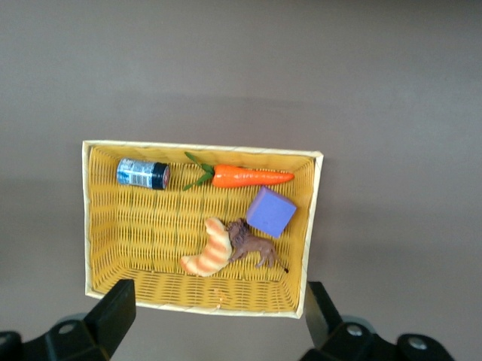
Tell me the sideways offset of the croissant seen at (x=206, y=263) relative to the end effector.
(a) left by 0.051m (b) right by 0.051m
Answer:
(a) left by 0.051m
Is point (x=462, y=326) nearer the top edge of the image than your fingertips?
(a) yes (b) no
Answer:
(b) no
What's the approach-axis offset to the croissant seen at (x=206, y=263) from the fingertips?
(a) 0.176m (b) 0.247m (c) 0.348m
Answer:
(c) 0.348m
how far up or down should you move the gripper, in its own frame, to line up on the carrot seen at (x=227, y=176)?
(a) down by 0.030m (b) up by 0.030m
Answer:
(b) up by 0.030m
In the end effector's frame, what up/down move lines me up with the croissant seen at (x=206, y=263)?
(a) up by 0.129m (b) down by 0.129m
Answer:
(b) down by 0.129m
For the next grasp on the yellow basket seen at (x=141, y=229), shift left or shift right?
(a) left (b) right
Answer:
(a) left
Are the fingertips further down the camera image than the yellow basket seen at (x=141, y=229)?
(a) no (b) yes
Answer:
(b) yes
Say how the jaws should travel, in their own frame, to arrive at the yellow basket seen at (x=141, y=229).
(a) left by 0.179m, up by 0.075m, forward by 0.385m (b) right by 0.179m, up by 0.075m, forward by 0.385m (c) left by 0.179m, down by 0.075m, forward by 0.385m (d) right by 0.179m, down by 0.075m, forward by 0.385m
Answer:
(c) left by 0.179m, down by 0.075m, forward by 0.385m
